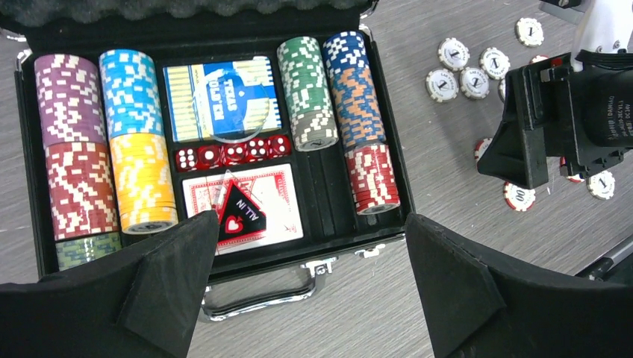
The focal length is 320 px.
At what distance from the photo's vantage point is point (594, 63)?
0.780 ft

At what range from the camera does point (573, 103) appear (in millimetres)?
238

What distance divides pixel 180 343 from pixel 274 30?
254mm

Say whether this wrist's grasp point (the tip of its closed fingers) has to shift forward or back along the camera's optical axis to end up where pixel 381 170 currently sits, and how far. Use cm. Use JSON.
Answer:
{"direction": "forward", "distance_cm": 12.8}

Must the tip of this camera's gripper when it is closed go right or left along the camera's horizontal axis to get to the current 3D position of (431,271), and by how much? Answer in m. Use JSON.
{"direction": "right", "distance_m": 0.044}

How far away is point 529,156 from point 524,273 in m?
0.228

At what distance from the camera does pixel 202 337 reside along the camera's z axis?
27.4 cm

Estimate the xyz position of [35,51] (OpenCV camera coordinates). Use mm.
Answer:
(-212, -97, 241)

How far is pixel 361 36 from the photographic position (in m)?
0.297

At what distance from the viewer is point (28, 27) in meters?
0.237

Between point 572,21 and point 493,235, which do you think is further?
point 493,235

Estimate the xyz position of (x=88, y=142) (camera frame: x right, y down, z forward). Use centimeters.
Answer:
(-16.8, -2.7, 23.6)

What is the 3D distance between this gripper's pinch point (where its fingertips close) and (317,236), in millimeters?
143

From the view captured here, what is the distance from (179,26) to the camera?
10.36 inches

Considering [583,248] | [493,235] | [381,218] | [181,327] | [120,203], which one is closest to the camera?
[181,327]

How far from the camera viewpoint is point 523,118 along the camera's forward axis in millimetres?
256

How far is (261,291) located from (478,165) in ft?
0.829

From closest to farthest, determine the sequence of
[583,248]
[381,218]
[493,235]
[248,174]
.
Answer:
[248,174], [381,218], [493,235], [583,248]

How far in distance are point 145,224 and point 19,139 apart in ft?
0.457

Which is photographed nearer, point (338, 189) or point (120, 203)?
point (120, 203)

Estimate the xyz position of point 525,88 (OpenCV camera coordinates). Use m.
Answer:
(0.161, -0.070, 0.246)

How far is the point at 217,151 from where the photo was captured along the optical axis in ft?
0.885

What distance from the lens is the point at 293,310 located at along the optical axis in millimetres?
292

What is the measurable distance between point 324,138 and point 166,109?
13.4 cm

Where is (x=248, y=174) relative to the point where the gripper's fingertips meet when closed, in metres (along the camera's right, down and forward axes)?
(-0.055, -0.022, 0.124)

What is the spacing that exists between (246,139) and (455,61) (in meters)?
0.255
